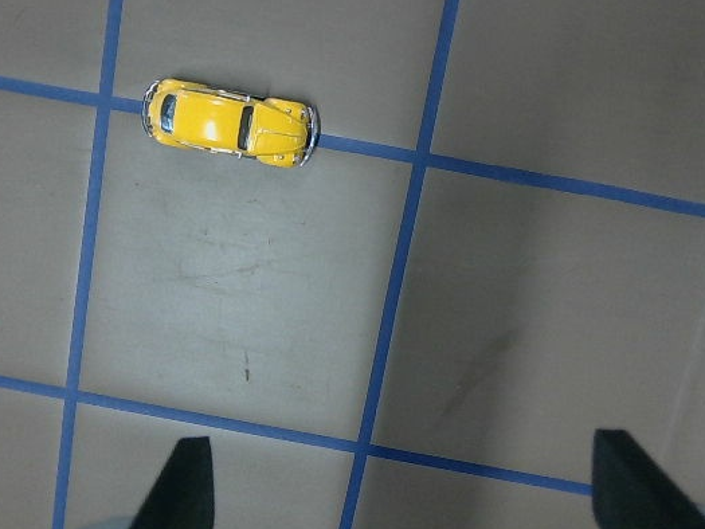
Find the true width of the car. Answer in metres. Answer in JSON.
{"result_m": 0.045}
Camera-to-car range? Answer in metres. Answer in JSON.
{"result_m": 0.425}
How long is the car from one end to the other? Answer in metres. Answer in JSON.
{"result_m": 0.128}
